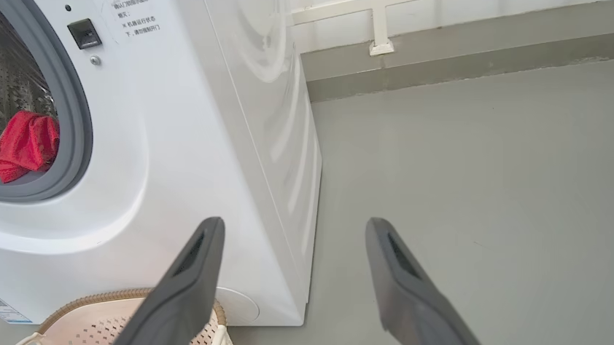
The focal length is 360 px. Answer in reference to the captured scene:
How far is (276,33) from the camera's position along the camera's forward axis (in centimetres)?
50.3

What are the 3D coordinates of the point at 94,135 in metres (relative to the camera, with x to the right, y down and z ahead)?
(-0.214, -0.037, 0.345)

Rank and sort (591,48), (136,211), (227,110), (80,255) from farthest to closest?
(591,48) → (80,255) → (136,211) → (227,110)

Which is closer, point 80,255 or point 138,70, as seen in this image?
point 138,70

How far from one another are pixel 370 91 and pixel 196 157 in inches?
31.06

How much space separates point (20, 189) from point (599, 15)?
130.8 cm

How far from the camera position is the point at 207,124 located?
0.303m

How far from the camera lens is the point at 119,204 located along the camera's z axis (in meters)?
0.397

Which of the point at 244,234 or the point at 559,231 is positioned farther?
the point at 559,231

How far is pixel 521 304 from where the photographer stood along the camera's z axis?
0.492 meters

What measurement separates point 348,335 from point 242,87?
1.211ft

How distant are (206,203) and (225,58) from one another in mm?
147

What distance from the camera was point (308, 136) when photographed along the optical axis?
2.220ft

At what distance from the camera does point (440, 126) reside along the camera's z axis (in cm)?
84.1

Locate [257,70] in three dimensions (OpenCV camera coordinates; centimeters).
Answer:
(-5.7, -11.6, 40.3)

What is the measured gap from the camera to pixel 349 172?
0.782 metres

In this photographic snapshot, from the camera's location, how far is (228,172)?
0.337m

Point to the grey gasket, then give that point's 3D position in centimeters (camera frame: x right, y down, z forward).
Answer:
(74,141), at (-23.9, -3.2, 34.9)
